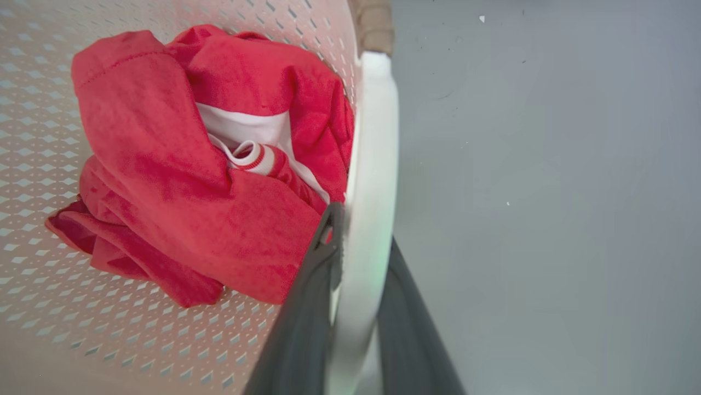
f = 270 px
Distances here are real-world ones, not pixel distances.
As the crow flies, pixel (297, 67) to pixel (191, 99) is 73 millimetres.
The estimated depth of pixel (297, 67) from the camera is 192 millimetres.
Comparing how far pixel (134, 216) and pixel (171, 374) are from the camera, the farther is pixel (134, 216).
